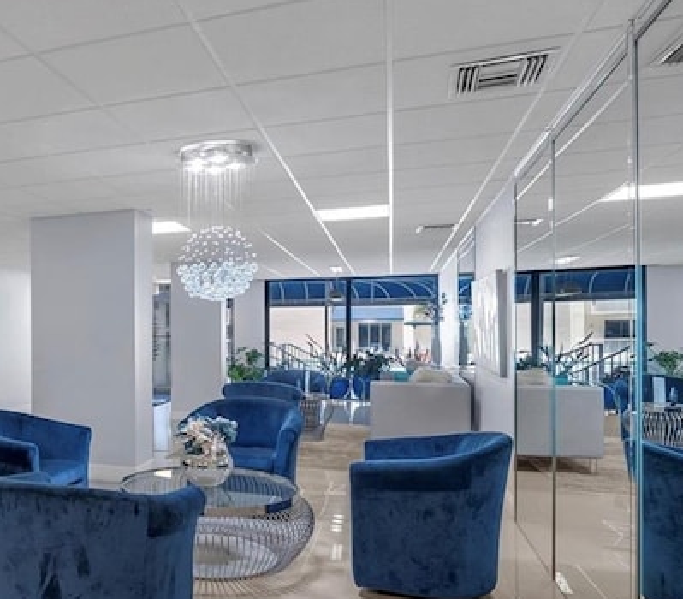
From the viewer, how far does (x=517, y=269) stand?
4.57 metres

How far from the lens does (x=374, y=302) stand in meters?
12.3

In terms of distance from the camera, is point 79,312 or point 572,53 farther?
point 79,312

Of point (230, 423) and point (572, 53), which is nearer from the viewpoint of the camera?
point (572, 53)

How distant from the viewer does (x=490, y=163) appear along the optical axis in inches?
170

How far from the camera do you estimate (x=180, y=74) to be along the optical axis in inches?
105

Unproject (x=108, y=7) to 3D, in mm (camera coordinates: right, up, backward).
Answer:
(-890, 1098, -2124)

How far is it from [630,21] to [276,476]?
2.99 m

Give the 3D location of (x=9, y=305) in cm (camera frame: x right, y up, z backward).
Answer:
(-568, -9, -880)

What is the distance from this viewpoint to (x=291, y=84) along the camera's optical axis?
112 inches

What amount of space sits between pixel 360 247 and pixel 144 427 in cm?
389

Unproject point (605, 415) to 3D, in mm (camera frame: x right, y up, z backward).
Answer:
(1321, -603, -2960)

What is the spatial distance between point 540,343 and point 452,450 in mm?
1154

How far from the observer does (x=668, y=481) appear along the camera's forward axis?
2519 millimetres

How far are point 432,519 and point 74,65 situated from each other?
2.81 metres

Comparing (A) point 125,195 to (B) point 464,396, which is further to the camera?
(B) point 464,396

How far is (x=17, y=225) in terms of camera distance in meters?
5.69

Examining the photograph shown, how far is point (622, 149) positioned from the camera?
9.42 feet

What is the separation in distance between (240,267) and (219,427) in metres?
1.54

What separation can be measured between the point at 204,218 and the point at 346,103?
271 centimetres

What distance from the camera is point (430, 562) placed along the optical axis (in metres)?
2.84

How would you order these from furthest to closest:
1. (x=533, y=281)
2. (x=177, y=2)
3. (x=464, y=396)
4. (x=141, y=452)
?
1. (x=464, y=396)
2. (x=141, y=452)
3. (x=533, y=281)
4. (x=177, y=2)

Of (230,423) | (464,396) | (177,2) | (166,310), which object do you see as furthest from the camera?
(166,310)
